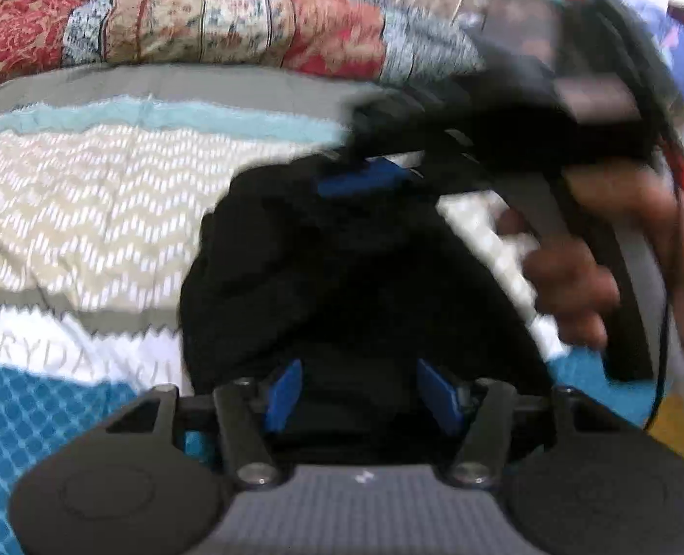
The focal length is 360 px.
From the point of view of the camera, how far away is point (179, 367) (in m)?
0.174

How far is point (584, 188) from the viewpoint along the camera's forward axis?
102 mm

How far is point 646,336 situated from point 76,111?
565 mm

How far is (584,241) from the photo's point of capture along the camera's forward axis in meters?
0.111

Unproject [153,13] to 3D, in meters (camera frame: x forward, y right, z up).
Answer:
(0.428, -0.326, 0.441)

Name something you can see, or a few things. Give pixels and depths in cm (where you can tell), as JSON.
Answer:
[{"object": "folded red floral quilt", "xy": [184, 24], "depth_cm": 45.6}, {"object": "bed", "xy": [87, 199], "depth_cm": 23.3}, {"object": "black pants", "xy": [305, 277]}]

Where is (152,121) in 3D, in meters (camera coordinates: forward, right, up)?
(0.357, -0.225, 0.182)

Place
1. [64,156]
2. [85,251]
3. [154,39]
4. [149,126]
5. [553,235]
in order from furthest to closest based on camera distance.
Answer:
[154,39] → [149,126] → [64,156] → [85,251] → [553,235]

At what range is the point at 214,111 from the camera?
414 mm

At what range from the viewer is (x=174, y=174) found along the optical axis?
297 mm

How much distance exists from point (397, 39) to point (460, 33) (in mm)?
385

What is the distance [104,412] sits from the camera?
0.138m

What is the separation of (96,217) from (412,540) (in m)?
0.281

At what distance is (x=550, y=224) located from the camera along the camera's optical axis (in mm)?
118

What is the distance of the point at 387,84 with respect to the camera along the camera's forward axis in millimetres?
710

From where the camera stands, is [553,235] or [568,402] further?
[553,235]

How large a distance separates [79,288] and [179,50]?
0.509 m

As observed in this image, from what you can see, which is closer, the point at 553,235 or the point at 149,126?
the point at 553,235
